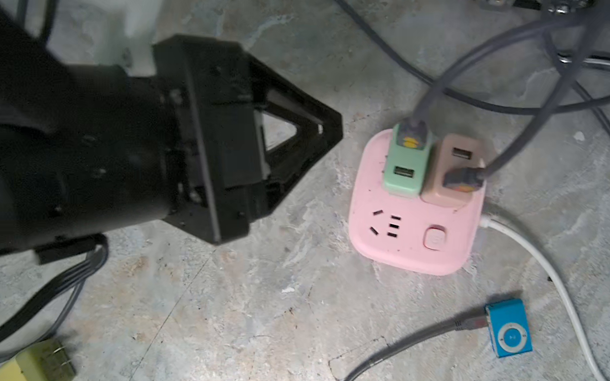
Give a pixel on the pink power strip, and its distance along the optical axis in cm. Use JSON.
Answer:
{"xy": [408, 242], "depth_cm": 24.6}

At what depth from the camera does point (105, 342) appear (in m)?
0.328

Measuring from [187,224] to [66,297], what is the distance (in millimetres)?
272

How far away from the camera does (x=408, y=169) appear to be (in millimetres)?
209

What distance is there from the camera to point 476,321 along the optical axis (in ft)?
0.806

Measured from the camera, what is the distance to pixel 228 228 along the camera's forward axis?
0.415ft

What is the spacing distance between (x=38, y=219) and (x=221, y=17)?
10.49 inches

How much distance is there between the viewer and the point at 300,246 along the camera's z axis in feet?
0.970

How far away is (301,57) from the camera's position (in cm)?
31.2

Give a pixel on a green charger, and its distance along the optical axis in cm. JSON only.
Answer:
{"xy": [406, 166], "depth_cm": 20.9}

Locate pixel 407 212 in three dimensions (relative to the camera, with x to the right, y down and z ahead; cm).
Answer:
(8.0, 1.6, 24.9)

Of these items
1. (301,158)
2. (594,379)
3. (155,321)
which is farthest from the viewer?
(155,321)

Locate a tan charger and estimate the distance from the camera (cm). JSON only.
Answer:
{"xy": [452, 196], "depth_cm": 20.3}

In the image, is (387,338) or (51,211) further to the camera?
(387,338)

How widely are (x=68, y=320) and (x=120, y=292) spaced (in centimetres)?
5.7

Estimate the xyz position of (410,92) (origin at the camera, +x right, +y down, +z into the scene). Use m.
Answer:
(0.093, -0.078, 0.288)

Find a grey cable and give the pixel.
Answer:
(388, 351)

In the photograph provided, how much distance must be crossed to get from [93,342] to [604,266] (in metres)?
0.453

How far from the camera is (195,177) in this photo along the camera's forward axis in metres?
0.129

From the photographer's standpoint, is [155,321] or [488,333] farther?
[155,321]

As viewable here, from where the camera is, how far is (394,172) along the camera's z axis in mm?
211
